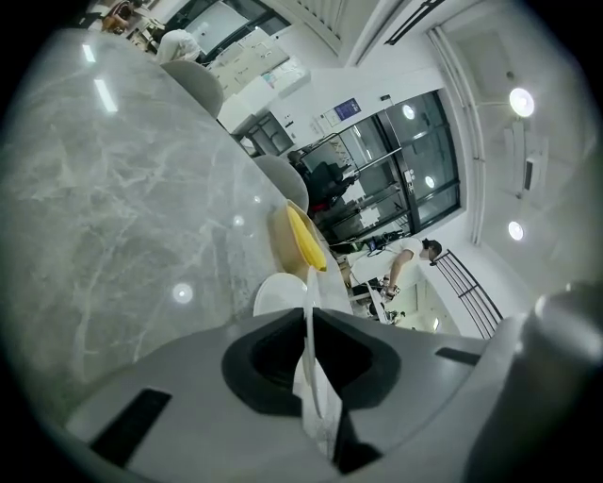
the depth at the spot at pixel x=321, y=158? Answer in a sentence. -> The camera depth at the spot at pixel x=321, y=158 is 8.8 ft.
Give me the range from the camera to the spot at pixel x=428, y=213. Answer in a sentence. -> The spot at pixel x=428, y=213 is at a depth of 11.8 ft.
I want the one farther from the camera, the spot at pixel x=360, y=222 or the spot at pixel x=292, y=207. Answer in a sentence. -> Of the spot at pixel x=360, y=222 and the spot at pixel x=292, y=207, the more remote from the camera is the spot at pixel x=360, y=222.
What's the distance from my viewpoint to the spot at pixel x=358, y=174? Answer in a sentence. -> From the lens, the spot at pixel x=358, y=174 is about 9.1 ft away.
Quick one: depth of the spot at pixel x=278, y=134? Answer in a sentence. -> The spot at pixel x=278, y=134 appears at a camera distance of 7.4 ft.
